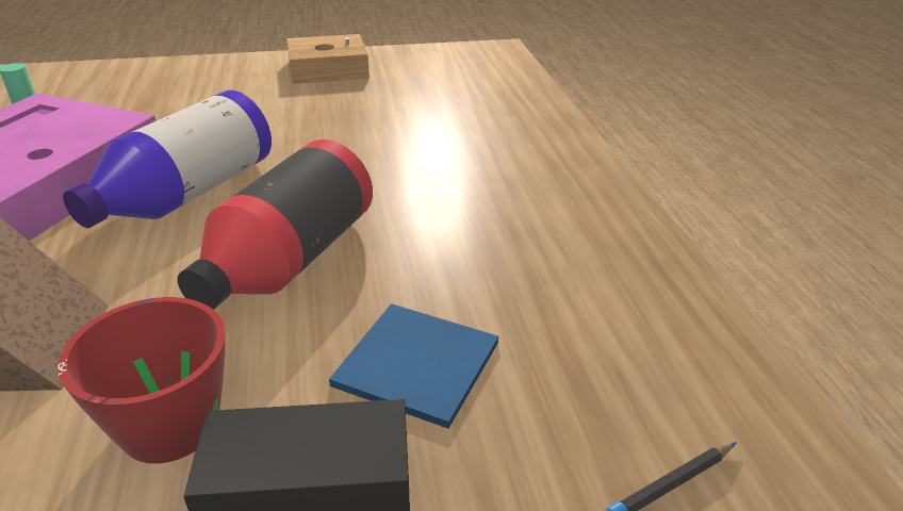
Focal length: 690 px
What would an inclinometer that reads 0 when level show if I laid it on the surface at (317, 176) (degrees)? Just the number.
30
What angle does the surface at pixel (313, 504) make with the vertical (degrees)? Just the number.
0
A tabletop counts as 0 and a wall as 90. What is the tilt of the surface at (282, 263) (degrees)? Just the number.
86
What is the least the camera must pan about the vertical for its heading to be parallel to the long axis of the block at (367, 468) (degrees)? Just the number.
84
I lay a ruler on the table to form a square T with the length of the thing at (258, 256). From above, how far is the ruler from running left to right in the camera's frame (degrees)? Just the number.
24
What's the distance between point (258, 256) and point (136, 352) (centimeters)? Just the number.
9
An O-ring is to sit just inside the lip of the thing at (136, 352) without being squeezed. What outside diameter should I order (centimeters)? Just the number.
7
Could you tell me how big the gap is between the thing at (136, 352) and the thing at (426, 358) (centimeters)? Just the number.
6
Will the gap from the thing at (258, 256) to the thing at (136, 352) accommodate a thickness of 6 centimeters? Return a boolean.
False
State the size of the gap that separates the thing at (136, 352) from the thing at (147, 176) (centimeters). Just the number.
15
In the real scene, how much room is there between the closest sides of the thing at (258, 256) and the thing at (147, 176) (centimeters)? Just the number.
6
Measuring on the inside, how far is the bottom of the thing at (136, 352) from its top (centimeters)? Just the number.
5
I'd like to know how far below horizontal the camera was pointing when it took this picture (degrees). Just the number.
35
